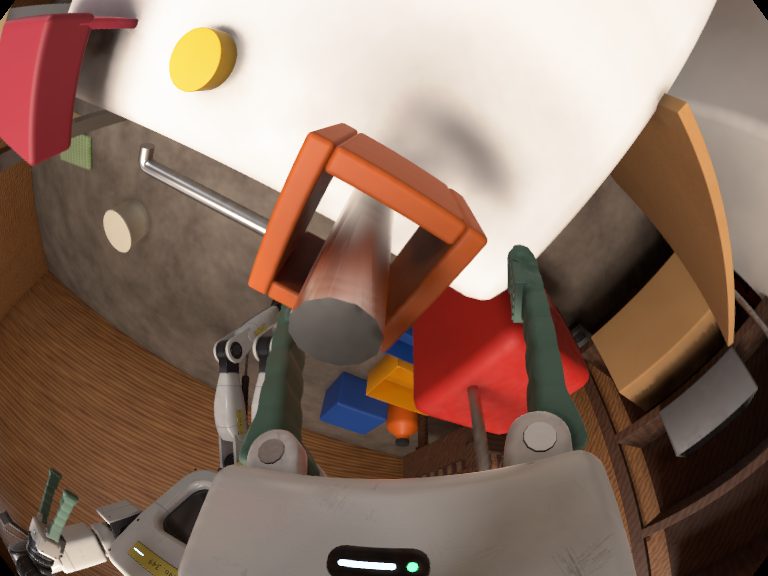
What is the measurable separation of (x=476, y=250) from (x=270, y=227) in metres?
0.073

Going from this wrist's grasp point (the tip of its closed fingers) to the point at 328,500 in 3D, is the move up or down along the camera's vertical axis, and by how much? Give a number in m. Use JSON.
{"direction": "down", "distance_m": 0.048}

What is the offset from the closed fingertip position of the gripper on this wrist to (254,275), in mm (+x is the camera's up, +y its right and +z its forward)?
(2, -68, -70)

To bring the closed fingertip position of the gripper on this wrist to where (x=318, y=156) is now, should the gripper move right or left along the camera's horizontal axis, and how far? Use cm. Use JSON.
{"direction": "left", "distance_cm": 3.5}

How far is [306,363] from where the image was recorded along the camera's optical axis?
1.763 m

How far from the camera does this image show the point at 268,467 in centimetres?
6.5

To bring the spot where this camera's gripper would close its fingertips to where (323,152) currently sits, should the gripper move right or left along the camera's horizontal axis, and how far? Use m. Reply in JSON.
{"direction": "left", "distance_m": 0.034}

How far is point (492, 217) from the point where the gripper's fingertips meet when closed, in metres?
0.126

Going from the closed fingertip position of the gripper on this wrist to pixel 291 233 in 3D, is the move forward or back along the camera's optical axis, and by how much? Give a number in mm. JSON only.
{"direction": "back", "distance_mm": 80}

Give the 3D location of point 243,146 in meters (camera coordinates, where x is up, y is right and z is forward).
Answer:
(0.129, -0.129, 0.214)

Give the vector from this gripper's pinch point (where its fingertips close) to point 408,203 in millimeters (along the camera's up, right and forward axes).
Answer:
(24, -7, -90)

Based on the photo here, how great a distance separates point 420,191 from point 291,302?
6.8 cm

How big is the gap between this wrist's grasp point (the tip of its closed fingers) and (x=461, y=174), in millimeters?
117

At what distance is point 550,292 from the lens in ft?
4.293

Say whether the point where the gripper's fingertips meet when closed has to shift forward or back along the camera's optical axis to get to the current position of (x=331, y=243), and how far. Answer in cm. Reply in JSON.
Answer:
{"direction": "back", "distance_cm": 8.6}

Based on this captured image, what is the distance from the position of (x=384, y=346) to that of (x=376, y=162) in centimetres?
7.9

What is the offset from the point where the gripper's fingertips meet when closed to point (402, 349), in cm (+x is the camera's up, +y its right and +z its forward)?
(-33.8, 8.6, 133.6)

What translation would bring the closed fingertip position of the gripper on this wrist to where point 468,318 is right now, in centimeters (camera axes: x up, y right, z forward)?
(-9.8, 24.8, 67.4)

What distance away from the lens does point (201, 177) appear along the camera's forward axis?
3.428ft

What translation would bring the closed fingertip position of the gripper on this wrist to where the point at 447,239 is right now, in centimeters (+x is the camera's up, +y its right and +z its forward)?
(1.4, 0.6, -8.3)
